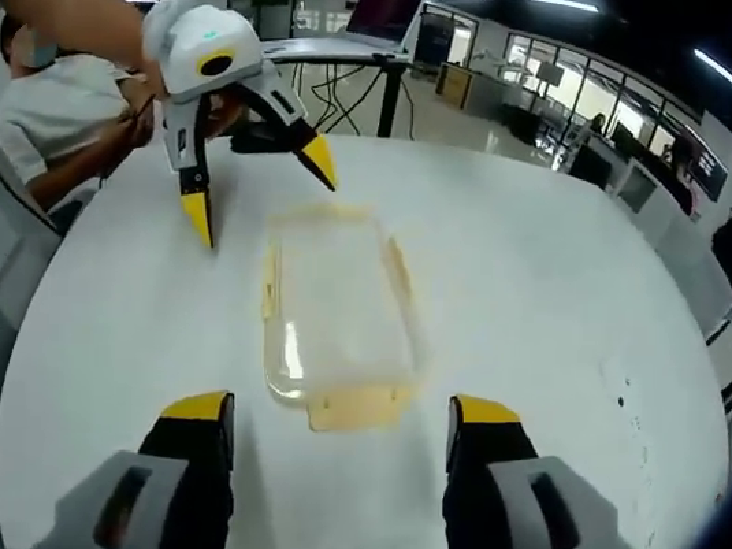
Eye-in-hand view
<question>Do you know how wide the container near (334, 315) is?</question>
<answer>11.5 cm</answer>
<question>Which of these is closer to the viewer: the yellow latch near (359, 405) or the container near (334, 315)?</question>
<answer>the yellow latch</answer>
